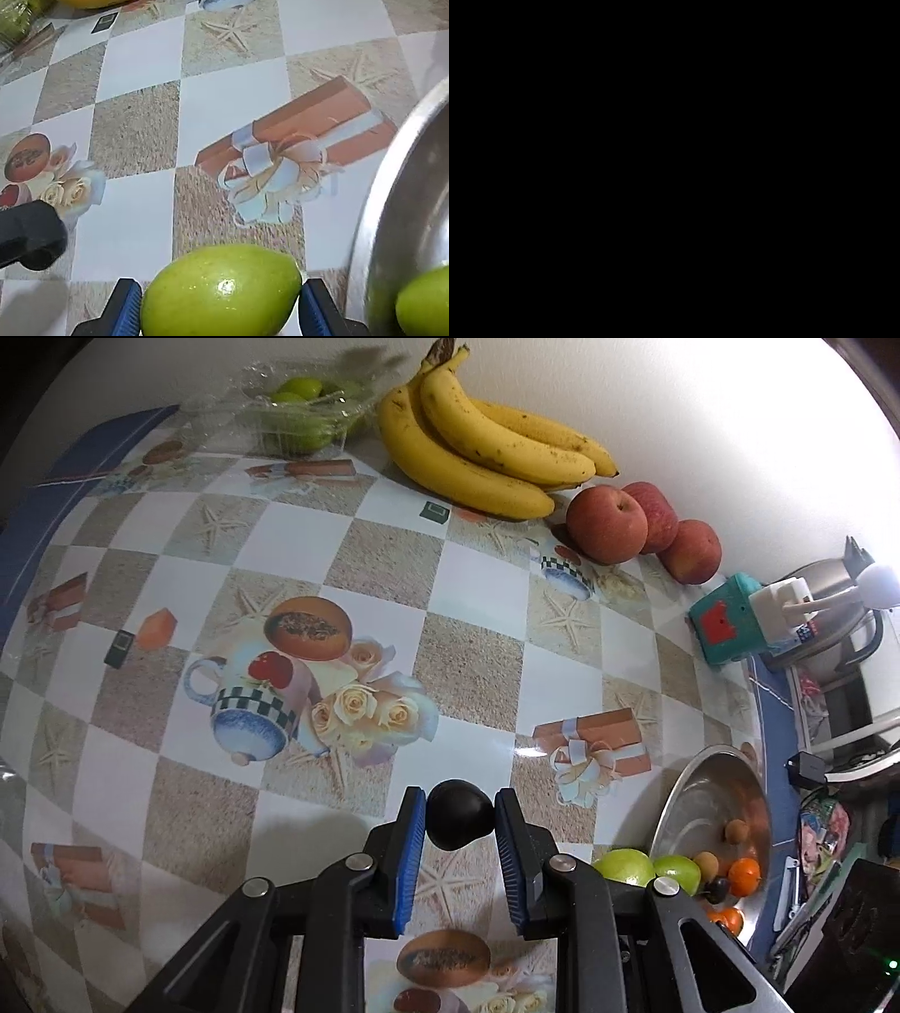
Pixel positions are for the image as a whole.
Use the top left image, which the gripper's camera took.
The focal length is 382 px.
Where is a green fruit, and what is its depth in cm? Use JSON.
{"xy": [222, 314], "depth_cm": 10.5}
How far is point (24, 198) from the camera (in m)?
0.250
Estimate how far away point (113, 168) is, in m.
0.228
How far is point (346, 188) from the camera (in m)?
0.169
